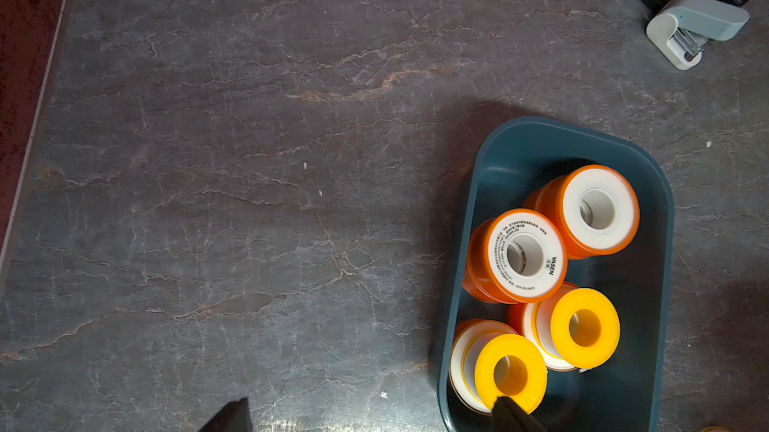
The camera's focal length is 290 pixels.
Suppose a half-photo thumbnail must exclude the yellow sealing tape roll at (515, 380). Which half, right or left, should it show?
left
To get the yellow sealing tape roll closer to the gripper, should someone slide it right or left in the camera image?
left
Which half, bottom or top, does the dark teal storage box at (596, 411) occupy after the frame is given a three-quarter turn clockwise?
top
